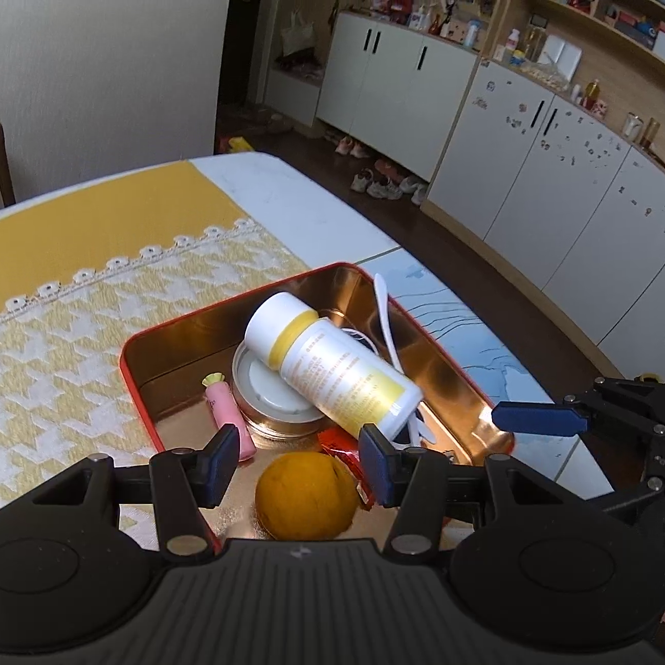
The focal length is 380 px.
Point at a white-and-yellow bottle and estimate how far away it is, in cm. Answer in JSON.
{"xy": [334, 368], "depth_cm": 20.5}
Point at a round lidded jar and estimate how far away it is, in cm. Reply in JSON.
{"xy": [260, 391], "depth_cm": 24.0}
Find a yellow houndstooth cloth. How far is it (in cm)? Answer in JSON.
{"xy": [22, 358], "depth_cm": 24.6}
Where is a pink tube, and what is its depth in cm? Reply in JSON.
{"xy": [226, 413], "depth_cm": 23.1}
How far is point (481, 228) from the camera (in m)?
1.750
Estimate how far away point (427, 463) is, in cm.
9.8
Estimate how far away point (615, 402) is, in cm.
15.3
